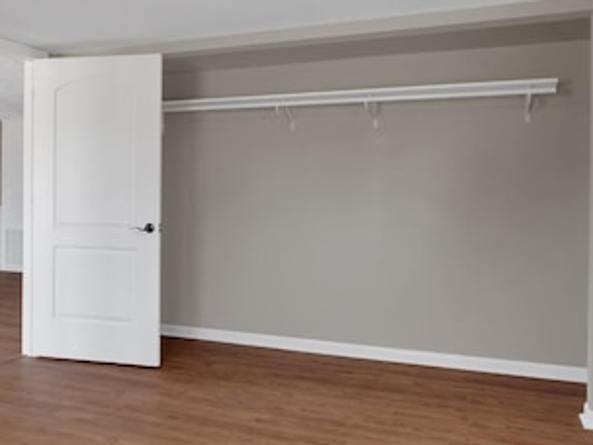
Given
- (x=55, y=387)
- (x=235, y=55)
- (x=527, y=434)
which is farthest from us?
(x=235, y=55)

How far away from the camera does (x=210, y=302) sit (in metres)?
4.75

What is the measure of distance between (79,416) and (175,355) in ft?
4.09

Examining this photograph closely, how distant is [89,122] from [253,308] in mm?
1834

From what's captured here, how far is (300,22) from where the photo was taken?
359 cm

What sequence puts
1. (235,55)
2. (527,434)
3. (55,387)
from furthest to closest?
(235,55), (55,387), (527,434)

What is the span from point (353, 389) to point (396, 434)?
27.3 inches

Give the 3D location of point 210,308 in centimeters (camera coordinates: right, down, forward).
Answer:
(-70, 69, 476)

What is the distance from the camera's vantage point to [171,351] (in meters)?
4.39

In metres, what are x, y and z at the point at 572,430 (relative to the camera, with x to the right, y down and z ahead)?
(1.37, 1.04, 3.06)

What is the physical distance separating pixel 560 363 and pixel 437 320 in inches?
31.1

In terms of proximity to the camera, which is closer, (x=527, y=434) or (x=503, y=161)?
(x=527, y=434)

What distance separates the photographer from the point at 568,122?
3849mm

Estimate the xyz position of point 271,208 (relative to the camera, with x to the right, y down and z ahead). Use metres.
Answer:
(-0.20, -0.10, 4.56)

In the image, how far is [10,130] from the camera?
28.2 feet

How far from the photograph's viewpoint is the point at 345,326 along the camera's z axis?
4346 mm

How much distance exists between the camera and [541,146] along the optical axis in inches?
154

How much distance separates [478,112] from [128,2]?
2.30 m

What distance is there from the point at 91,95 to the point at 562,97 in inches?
120

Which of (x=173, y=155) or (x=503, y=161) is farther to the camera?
(x=173, y=155)

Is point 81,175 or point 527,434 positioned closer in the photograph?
point 527,434

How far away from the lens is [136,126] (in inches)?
153

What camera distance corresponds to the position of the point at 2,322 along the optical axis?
17.3 feet
